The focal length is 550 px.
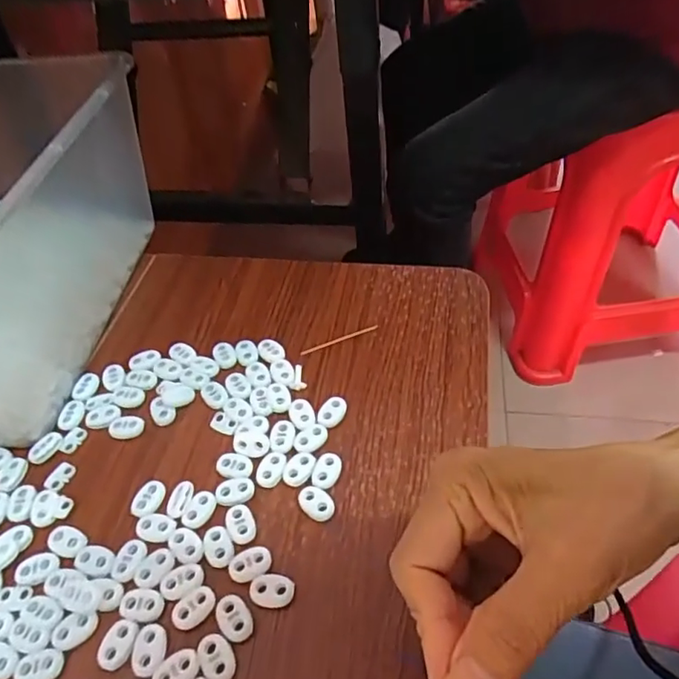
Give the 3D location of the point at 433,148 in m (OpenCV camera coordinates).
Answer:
(0.119, -0.242, 0.696)

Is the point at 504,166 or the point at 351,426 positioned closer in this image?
the point at 351,426

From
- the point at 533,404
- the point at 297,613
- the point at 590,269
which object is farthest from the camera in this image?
the point at 533,404

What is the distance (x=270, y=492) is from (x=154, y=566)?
73mm

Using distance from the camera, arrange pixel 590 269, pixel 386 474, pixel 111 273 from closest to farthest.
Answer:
pixel 386 474 < pixel 111 273 < pixel 590 269

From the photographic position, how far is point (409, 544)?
20.5 cm

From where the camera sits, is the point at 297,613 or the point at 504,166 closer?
the point at 297,613

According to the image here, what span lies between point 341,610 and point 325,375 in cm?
15.1

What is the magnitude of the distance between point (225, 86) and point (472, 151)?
3.281ft

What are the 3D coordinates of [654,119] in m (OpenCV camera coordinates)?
(0.400, -0.279, 0.697)

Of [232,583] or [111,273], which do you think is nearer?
[232,583]

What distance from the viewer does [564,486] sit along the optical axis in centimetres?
20.0

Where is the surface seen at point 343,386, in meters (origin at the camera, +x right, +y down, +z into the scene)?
(0.003, 0.032, 0.371)

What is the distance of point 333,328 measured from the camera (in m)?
0.408

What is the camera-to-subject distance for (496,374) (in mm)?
990

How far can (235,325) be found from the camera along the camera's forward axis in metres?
0.418

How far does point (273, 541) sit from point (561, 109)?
1.998 feet

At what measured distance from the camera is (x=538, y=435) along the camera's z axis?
3.013 feet

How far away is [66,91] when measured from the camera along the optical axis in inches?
17.59

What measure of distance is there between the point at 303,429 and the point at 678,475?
0.204 meters

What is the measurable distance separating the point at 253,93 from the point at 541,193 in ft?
2.661

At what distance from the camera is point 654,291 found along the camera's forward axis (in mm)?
1198

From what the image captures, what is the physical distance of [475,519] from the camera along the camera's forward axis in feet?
0.682
